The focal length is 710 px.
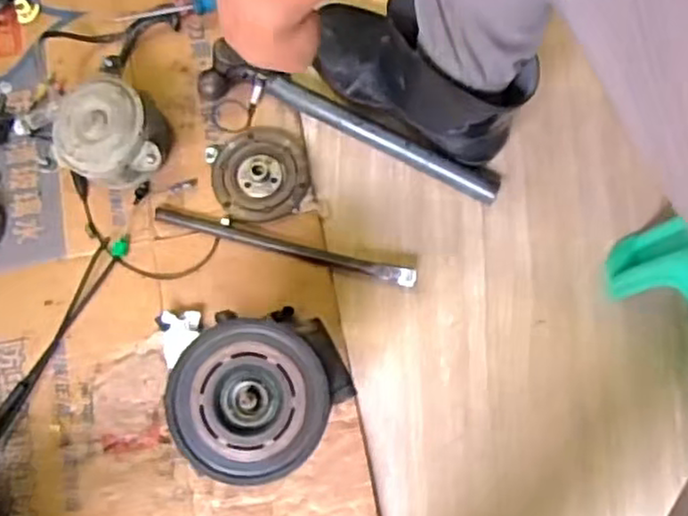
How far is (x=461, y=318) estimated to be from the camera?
703mm

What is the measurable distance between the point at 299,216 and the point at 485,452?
29.5cm

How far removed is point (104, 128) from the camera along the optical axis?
68.5 centimetres

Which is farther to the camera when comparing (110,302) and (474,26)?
(110,302)

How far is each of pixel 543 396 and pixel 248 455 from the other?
322 millimetres

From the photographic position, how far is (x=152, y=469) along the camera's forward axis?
0.677 metres

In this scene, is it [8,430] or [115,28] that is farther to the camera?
[115,28]

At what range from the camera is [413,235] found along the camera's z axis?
2.391ft

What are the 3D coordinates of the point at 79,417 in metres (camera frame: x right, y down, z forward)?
(-0.258, 0.156, 0.687)

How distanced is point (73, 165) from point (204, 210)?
0.133 metres

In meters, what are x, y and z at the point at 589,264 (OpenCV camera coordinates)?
(0.253, 0.007, 0.731)

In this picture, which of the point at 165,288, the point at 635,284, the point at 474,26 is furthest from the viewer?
the point at 165,288

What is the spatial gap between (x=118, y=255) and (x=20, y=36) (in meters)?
0.283

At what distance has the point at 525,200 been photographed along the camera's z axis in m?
0.738

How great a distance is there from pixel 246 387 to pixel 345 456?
0.199 m

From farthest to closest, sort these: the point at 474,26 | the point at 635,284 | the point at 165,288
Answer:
1. the point at 165,288
2. the point at 635,284
3. the point at 474,26

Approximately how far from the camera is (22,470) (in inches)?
26.70

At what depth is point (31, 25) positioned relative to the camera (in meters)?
0.785

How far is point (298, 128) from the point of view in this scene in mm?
755

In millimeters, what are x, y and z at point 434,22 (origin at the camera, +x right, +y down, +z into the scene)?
(74, -192, 578)

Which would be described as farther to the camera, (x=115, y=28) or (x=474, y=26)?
(x=115, y=28)

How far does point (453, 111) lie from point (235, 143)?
9.12 inches

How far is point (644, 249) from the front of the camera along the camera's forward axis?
68.8 cm
